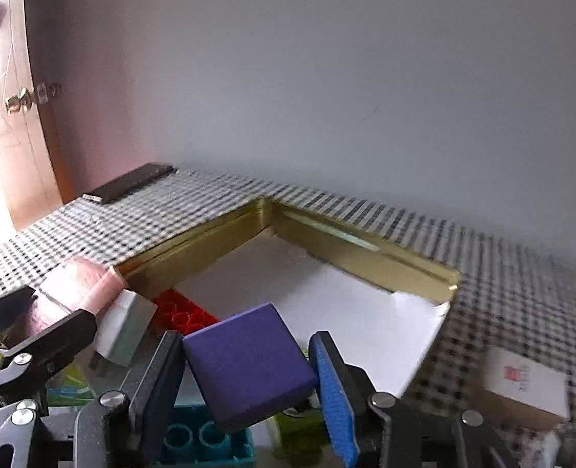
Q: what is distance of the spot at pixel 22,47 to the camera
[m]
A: 0.456 m.
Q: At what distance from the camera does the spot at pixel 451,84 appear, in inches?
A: 11.9 in.
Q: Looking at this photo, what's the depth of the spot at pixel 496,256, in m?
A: 0.303 m.
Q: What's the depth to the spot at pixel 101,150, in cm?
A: 67.1 cm.
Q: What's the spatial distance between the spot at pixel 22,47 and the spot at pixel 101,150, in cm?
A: 37.5 cm.
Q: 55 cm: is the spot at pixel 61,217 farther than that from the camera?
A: Nope.
